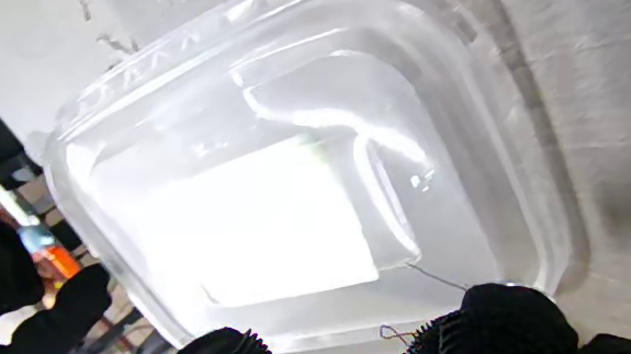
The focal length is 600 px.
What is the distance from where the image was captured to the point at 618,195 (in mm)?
138

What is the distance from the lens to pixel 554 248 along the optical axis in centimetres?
16.7

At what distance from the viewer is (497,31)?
0.140 metres

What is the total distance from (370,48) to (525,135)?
4.8 centimetres

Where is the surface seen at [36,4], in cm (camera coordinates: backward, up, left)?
(-40.0, 10.0, 16.5)

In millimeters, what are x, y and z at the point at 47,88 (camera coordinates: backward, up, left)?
(-510, 66, 206)

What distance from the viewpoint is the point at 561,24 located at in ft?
0.412

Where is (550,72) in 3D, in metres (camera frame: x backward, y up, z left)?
(-0.135, 0.023, -0.053)

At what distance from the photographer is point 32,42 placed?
0.459 m

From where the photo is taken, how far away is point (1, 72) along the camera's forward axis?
595 mm

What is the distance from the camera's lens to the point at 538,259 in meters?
0.175

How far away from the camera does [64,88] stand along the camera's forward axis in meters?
0.472

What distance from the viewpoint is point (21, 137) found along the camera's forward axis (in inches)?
28.52
